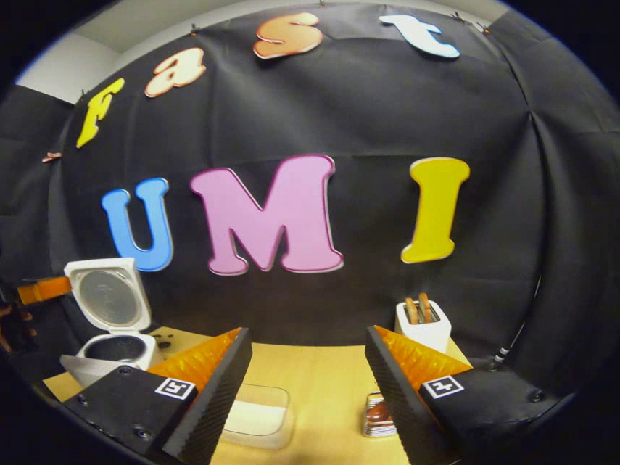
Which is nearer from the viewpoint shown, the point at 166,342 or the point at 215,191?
the point at 215,191

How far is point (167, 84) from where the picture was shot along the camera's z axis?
1.688 feet

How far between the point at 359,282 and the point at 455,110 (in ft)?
1.920

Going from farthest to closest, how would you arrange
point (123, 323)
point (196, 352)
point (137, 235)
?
point (137, 235), point (123, 323), point (196, 352)

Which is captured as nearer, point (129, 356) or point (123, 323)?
point (129, 356)

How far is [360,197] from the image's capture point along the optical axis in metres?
0.530

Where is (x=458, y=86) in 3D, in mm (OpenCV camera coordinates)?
(410, -446, 415)

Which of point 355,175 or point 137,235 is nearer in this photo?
point 355,175

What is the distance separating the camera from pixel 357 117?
1.584 feet

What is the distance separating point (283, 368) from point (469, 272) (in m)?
0.632

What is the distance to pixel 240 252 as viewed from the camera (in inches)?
22.83

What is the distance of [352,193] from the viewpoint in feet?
1.733

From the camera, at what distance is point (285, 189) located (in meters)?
0.525

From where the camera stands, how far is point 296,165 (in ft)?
1.678

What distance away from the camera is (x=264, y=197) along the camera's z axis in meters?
0.537

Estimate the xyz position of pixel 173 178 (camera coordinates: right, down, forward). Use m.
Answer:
(-0.379, -0.172, 0.557)

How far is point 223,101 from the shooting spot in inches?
19.95

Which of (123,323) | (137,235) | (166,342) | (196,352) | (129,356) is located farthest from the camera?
(166,342)

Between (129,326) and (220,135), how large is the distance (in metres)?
0.666

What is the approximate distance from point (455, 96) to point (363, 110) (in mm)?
278

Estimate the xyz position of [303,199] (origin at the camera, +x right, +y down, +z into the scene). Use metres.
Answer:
(-0.015, -0.084, 0.529)

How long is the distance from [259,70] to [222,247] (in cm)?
57.0

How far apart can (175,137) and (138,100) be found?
0.305 meters
